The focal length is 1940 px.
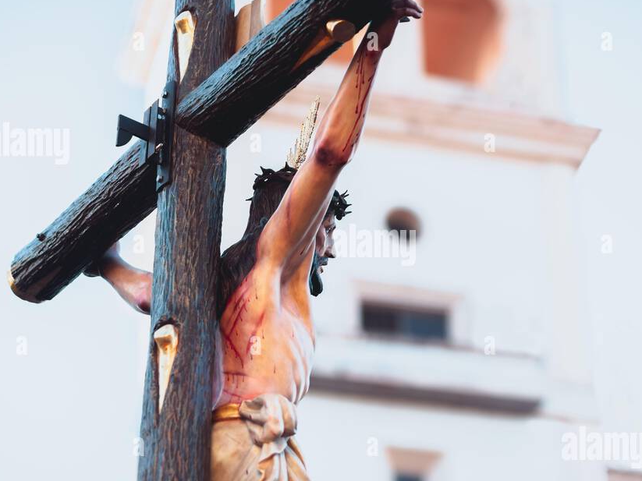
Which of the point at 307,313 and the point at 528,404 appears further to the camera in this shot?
the point at 528,404

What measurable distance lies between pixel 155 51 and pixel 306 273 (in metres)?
15.6

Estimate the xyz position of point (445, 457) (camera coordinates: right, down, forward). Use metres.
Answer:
(1.22, 2.14, 19.11)

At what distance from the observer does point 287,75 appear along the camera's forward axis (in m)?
5.98

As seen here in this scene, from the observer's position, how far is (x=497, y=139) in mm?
21280

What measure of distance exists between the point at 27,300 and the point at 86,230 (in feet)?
1.25

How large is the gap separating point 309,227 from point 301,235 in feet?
0.12

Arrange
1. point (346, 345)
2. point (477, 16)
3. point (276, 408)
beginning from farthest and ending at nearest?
1. point (477, 16)
2. point (346, 345)
3. point (276, 408)

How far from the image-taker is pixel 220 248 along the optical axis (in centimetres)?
620

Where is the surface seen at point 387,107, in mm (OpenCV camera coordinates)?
(713, -1433, 20898)

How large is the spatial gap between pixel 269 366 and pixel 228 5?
1.32 meters

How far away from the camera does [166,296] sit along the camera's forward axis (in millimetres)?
5970

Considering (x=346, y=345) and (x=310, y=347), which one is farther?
(x=346, y=345)

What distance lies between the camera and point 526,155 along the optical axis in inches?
842

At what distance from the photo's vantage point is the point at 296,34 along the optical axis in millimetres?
5886

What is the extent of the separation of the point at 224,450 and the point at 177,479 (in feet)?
0.68

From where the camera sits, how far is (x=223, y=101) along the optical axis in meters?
6.11

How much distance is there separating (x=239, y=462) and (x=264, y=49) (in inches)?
49.9

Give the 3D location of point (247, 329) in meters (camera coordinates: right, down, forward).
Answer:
(-0.23, 0.27, 6.00)

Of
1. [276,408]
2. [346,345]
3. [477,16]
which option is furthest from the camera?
[477,16]

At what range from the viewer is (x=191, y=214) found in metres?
6.09

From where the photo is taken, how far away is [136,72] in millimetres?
22313

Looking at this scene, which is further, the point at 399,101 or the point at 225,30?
the point at 399,101
